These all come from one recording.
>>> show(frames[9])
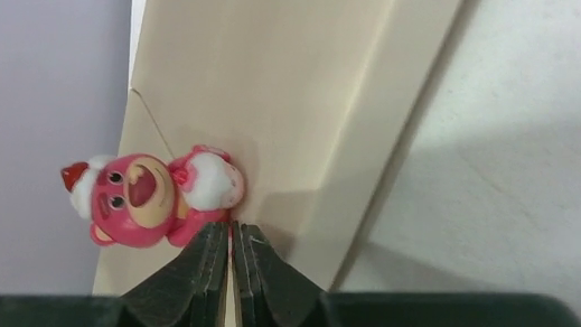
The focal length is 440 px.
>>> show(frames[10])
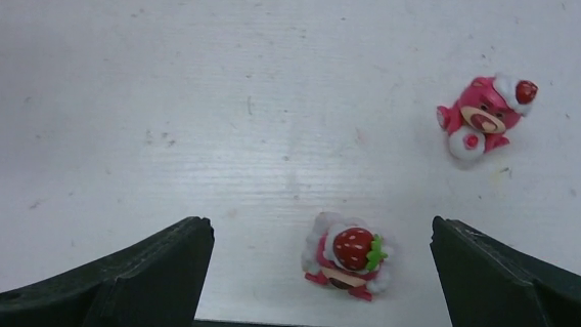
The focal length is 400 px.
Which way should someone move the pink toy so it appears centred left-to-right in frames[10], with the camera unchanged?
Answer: left
